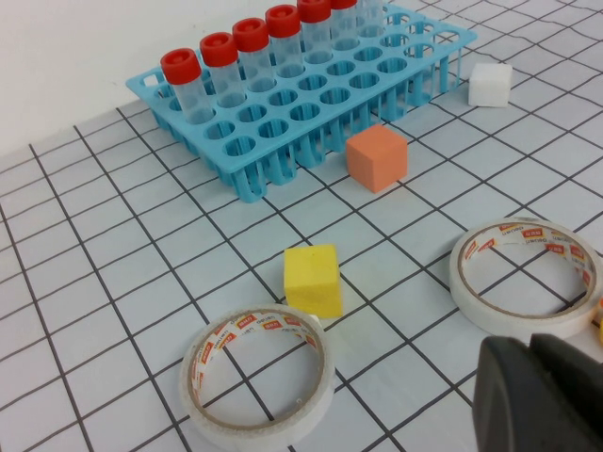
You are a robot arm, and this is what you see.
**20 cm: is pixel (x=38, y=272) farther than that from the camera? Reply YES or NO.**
YES

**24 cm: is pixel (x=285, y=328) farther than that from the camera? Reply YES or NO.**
YES

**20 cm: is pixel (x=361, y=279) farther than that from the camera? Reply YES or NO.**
YES

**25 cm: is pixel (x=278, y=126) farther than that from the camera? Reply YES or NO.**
YES

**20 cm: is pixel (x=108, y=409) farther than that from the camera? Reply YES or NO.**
YES

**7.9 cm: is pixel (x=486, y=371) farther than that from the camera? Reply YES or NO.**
YES

